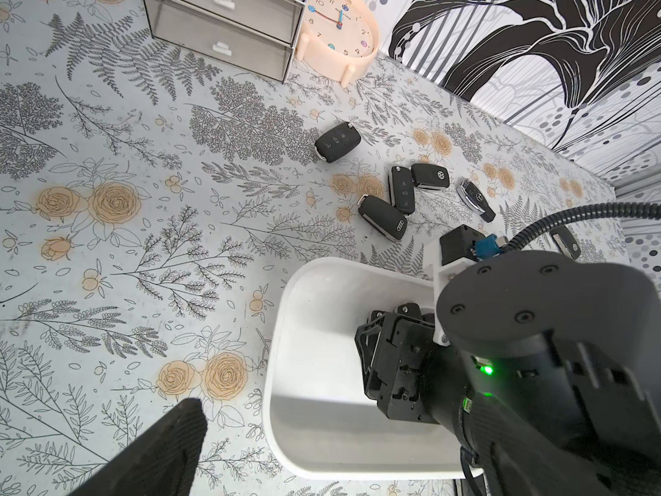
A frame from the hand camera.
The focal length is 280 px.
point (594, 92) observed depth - 0.508 meters.
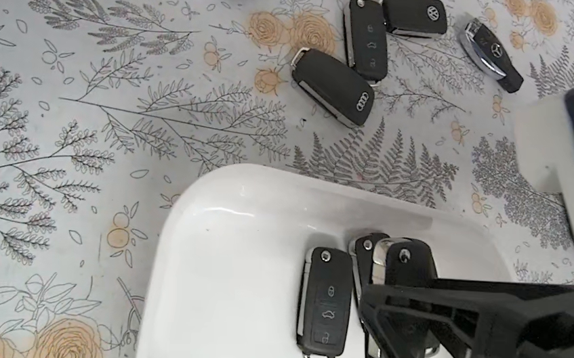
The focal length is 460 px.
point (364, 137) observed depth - 0.373 meters.
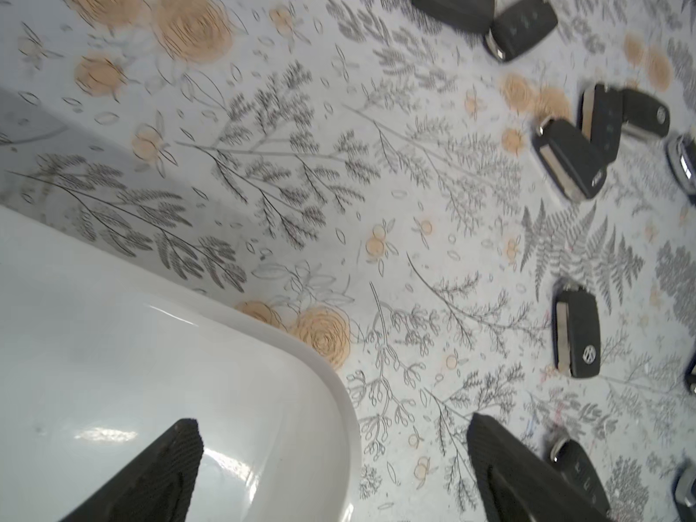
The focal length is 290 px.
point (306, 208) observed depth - 0.179 meters.
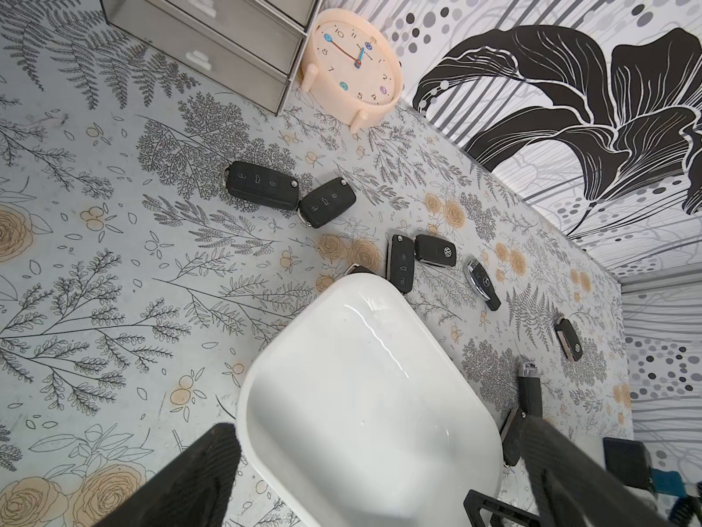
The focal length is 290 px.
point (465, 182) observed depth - 0.456 meters.
